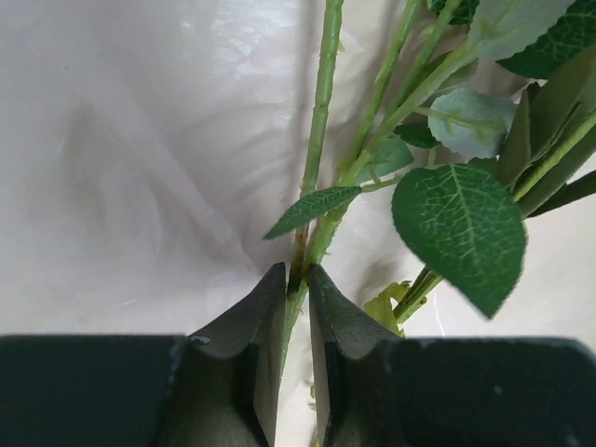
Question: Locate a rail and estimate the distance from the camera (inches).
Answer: Not visible

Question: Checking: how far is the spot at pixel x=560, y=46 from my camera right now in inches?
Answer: 4.0 inches

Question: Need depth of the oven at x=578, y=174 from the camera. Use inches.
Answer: Not in view

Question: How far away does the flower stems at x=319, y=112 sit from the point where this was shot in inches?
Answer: 4.7 inches

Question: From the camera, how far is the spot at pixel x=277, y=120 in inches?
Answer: 4.9 inches

